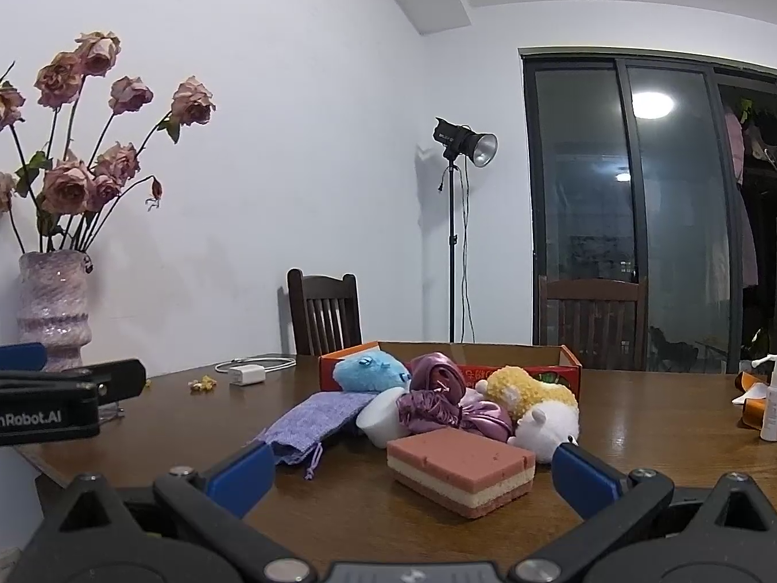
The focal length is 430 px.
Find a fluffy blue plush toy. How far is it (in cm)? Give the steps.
Position in the image: (370, 370)
Edges: (365, 351), (375, 392)
Size in the image = sqrt((375 - 365)^2 + (392 - 351)^2) = 42 px
Real size ≈ 4.5 cm
Depth = focal length * real size / size in the image = 430 * 4.5 / 42 = 46.1 cm
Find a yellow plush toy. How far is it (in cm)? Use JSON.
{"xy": [510, 387], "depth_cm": 42.4}
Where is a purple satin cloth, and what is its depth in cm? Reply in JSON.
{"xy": [424, 411], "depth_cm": 38.0}
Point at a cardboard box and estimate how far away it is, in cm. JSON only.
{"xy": [475, 354], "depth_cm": 72.4}
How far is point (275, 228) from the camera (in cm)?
115.7
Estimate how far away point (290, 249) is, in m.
1.234
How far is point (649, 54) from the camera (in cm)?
174.9
